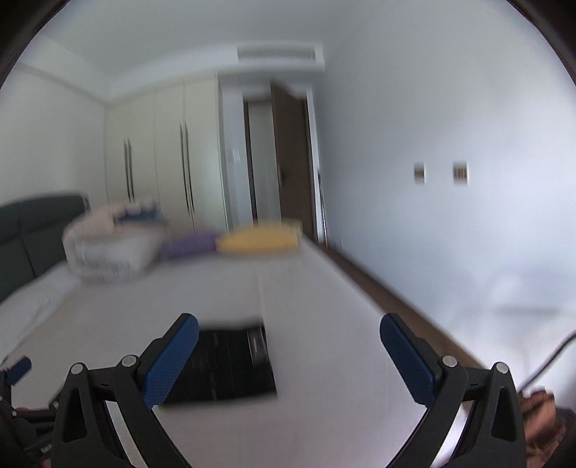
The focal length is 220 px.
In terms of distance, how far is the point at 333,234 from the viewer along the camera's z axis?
9.803ft

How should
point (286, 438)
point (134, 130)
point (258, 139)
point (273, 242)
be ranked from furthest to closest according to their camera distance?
point (258, 139), point (134, 130), point (273, 242), point (286, 438)

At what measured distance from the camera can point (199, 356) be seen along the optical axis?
432 millimetres

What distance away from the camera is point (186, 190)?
99.42 inches

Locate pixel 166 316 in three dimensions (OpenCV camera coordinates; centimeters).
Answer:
(-38.9, 22.7, 63.1)

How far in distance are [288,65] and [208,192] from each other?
2043 millimetres

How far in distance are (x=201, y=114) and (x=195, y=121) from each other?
0.376ft

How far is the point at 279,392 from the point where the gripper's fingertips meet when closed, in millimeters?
332

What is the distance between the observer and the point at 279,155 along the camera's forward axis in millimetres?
2651

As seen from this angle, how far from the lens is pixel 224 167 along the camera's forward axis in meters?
2.80

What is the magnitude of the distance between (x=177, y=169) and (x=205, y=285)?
219.7 cm

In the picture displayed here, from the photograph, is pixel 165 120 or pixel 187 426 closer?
pixel 187 426

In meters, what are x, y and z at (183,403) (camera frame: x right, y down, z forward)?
(-0.189, 0.292, 0.308)

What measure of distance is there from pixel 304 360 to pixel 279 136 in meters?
2.72

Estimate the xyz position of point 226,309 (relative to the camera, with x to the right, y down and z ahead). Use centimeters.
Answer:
(-18.5, 19.5, 66.6)

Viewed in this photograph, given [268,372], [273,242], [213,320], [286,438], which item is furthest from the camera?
[273,242]

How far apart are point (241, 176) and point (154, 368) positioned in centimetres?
341.2

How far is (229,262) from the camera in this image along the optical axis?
109.7cm

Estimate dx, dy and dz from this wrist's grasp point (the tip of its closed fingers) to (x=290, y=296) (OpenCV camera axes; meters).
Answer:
(0.016, 0.124, 0.582)

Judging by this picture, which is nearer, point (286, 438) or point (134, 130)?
point (286, 438)

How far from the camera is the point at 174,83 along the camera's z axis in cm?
205.4

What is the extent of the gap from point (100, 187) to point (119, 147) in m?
0.58

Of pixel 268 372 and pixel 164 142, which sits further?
pixel 164 142

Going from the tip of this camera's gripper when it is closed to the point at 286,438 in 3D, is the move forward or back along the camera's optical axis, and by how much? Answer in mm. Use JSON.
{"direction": "forward", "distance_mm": 130}

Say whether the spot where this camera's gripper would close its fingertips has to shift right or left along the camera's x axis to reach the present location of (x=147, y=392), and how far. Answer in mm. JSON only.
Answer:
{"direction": "left", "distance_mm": 52}

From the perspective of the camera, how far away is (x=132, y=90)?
1895mm

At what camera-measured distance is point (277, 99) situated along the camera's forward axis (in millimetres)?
2504
